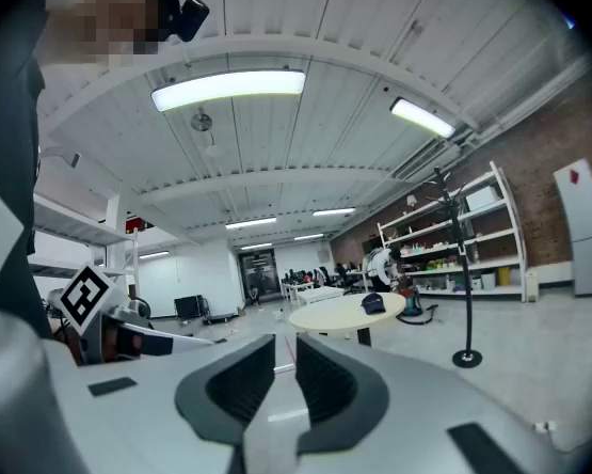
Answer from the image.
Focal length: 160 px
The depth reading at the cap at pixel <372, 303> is 0.99 m.
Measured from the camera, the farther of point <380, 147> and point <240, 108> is point <380, 147>.
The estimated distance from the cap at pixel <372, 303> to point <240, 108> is 2.20 m.
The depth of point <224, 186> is 2.49 m.
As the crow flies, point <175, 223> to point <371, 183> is 5.04 m.
